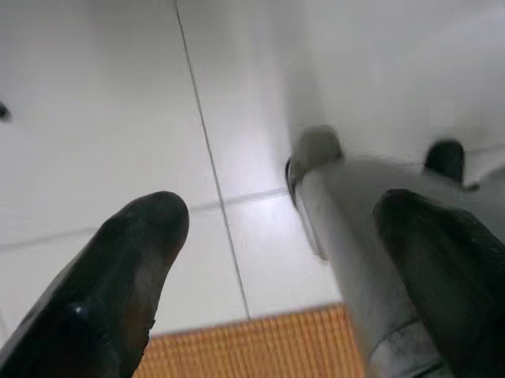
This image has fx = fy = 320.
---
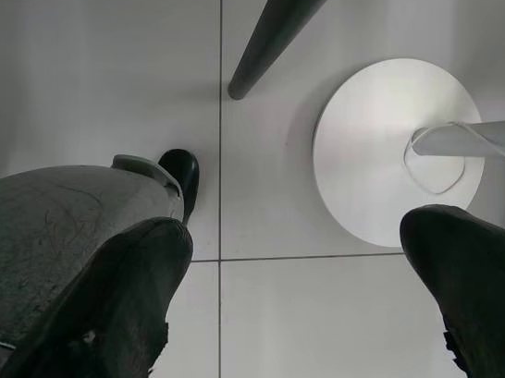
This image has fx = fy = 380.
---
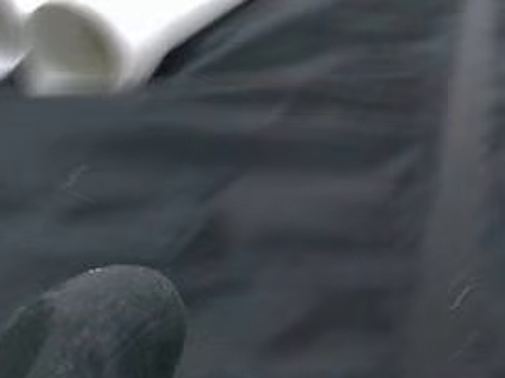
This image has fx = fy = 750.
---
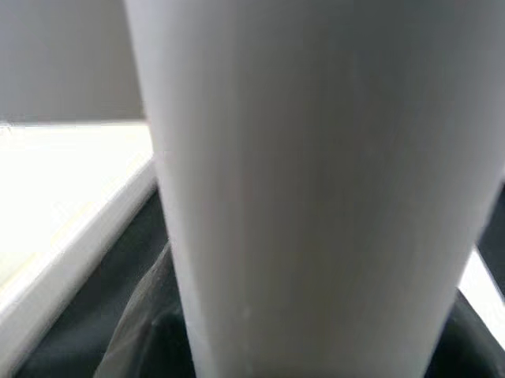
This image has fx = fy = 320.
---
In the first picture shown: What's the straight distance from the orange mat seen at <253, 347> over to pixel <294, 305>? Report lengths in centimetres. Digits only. 14
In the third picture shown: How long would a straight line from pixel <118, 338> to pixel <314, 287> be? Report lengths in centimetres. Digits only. 15
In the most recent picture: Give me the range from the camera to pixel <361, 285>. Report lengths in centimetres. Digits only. 5
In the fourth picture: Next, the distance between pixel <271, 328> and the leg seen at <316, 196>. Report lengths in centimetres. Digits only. 3
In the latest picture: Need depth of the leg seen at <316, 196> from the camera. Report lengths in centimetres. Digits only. 5
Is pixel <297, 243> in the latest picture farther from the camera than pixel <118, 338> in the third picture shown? no
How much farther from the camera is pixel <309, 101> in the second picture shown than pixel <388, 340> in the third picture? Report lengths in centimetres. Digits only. 39
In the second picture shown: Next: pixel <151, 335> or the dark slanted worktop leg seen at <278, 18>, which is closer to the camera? pixel <151, 335>
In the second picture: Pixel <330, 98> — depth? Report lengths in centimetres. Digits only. 60
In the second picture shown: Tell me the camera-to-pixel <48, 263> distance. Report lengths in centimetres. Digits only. 9
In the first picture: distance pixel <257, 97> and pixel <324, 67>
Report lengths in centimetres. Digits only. 13
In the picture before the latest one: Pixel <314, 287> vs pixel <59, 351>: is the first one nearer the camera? no
